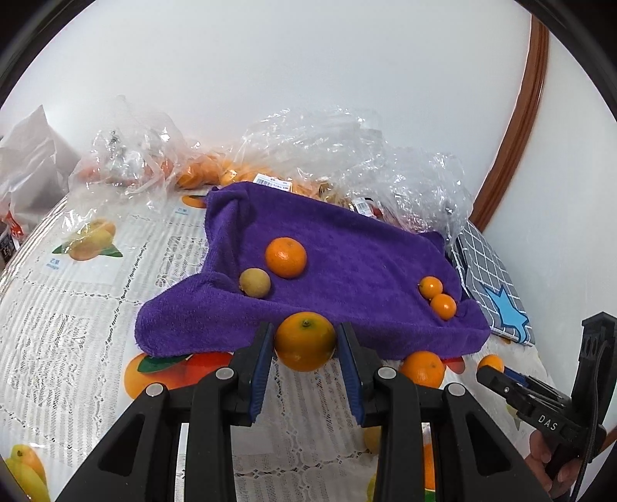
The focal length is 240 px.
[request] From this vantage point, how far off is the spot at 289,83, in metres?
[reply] approx. 0.334 m
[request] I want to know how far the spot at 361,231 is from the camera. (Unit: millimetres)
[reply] approx. 352 mm
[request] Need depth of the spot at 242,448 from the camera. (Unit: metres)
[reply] approx. 0.105 m
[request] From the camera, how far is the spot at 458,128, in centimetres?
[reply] approx. 43.9 cm
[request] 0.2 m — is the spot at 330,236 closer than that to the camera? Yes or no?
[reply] no
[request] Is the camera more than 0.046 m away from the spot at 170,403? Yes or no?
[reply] yes
